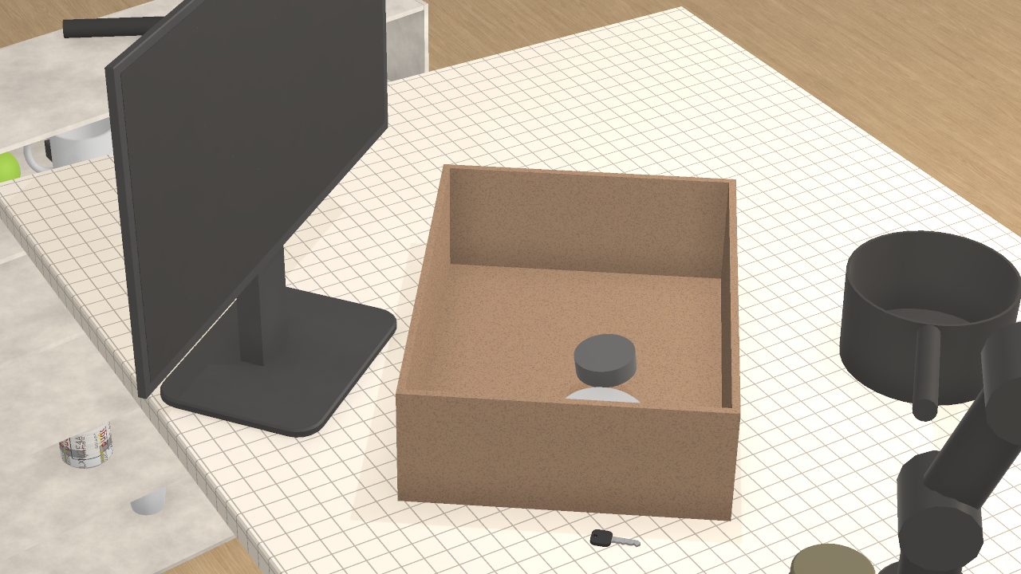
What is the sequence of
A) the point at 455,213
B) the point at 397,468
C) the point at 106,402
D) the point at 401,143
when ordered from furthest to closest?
the point at 106,402
the point at 401,143
the point at 455,213
the point at 397,468

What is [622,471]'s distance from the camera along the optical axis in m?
1.882

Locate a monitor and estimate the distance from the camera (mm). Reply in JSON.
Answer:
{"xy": [231, 194], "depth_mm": 1899}

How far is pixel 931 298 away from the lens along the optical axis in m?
2.176

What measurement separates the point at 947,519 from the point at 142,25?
4.929ft

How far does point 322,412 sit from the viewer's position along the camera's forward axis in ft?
6.604

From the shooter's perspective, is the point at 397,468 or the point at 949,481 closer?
the point at 949,481

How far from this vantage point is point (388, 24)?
118.63 inches

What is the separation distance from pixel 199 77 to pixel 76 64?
102.7 cm

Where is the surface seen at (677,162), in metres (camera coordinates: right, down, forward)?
(0.191, -0.143, 2.437)

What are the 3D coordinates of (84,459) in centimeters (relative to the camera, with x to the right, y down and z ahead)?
(-60.5, 24.5, 302.0)

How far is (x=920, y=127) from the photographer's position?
4232 millimetres

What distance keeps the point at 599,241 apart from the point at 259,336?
0.383 metres

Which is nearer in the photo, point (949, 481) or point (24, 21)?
point (949, 481)

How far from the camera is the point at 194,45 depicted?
1.768 m

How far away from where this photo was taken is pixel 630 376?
6.606 ft

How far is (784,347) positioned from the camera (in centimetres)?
213.1

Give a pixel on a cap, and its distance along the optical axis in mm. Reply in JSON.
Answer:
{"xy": [605, 360], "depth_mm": 2010}

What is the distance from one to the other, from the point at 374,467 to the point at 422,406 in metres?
0.128
